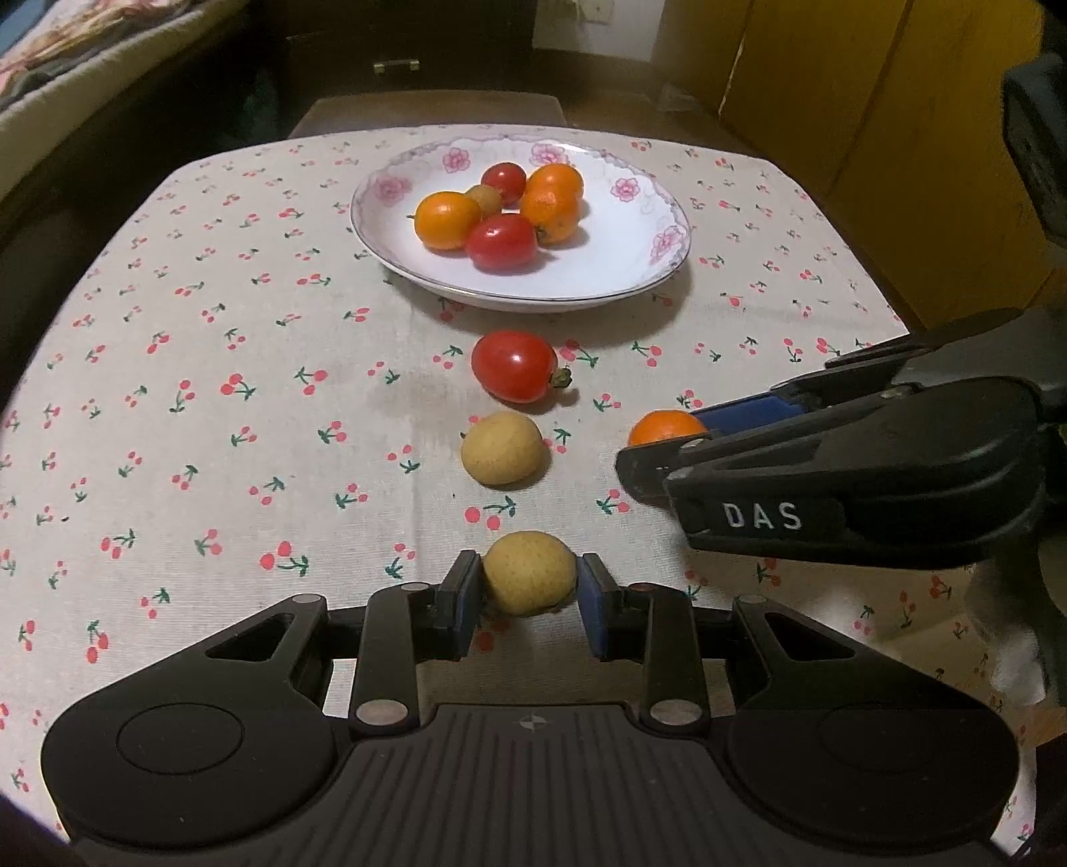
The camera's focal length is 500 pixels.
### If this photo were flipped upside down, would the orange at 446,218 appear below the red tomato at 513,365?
yes

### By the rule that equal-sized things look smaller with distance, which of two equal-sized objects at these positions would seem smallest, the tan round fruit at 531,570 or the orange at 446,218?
the orange

